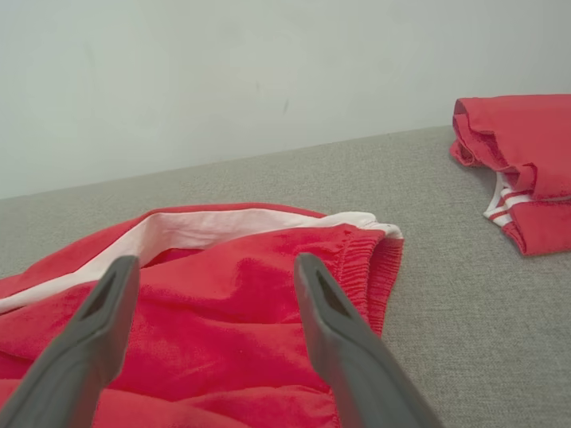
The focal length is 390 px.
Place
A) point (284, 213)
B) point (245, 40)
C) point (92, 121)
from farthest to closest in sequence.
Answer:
point (92, 121), point (245, 40), point (284, 213)

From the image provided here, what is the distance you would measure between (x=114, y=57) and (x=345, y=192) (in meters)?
0.406

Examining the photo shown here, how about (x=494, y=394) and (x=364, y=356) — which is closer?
(x=364, y=356)

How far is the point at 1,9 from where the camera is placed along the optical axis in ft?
1.621

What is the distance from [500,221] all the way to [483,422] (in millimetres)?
124

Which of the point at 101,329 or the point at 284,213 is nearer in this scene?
the point at 101,329

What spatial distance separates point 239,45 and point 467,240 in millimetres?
386

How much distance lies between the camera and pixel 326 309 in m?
0.089

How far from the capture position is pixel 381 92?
0.526 meters

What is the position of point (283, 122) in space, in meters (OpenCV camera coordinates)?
(-0.004, -0.128, 0.557)

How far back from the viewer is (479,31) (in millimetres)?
480

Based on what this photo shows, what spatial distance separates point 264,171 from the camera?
37.5cm

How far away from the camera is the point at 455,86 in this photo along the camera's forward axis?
515mm

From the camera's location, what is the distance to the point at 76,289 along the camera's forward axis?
0.200 metres

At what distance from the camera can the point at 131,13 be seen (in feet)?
1.608

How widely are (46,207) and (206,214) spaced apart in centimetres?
26.9

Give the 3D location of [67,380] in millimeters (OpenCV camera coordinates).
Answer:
(-38, 30, 64)

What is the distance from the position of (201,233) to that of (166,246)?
26mm

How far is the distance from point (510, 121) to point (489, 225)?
9.8 centimetres

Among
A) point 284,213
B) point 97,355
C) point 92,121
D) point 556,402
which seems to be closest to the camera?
point 97,355

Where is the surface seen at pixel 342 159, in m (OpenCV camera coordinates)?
(0.051, -0.050, 0.371)

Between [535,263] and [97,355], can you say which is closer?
[97,355]

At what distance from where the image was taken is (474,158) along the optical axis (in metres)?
0.301
